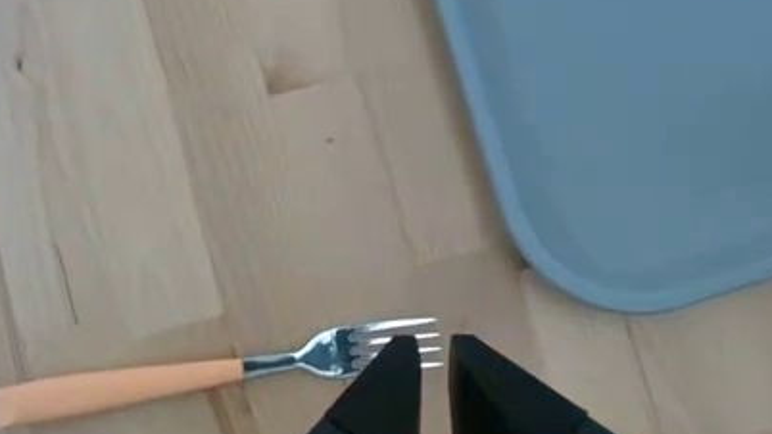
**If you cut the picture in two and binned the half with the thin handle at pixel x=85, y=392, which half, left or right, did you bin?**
left

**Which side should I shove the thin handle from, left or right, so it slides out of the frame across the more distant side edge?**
left

